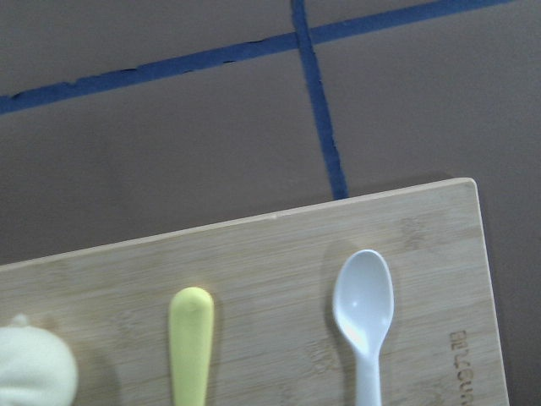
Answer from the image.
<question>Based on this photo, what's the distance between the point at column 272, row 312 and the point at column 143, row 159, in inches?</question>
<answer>Estimated: 4.2 in.</answer>
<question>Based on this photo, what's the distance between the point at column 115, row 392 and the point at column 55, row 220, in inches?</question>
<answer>Estimated: 3.7 in.</answer>
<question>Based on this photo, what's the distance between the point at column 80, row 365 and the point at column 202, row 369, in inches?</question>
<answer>Estimated: 2.3 in.</answer>
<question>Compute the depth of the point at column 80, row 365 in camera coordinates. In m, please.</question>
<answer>Around 0.192 m.</answer>
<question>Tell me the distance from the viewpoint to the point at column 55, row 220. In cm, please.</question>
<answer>That's 20.7 cm.</answer>
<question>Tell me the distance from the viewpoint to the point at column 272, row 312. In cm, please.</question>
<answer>Roughly 20.1 cm.</answer>
